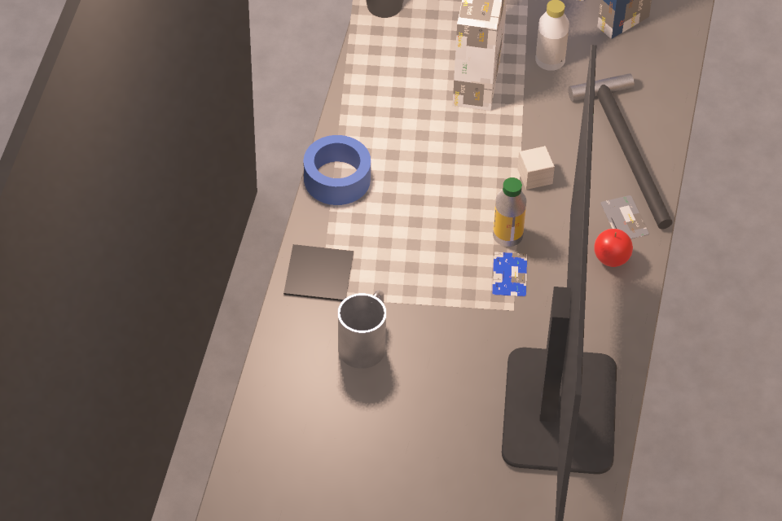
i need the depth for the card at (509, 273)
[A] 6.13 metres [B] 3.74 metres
B
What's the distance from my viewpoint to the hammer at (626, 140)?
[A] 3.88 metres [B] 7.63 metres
A
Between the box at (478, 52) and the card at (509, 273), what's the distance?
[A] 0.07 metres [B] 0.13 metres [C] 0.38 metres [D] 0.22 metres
C
